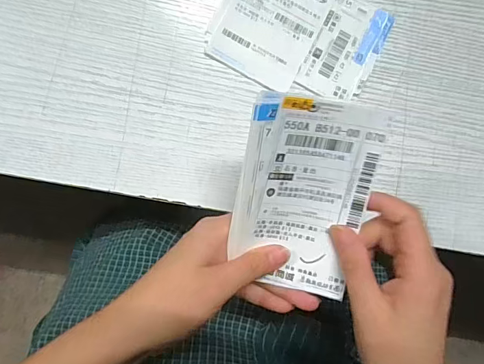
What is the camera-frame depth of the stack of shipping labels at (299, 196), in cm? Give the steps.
Edges: (328, 99), (283, 288)
True size across the view ≈ 12.3 cm
Size in pixels = √((328 - 283)² + (288 - 99)²) = 194 px
Focal length ≈ 410 px
Distance from the camera = focal length × true size / size in pixels = 410 × 12.3 / 194 = 26.0 cm
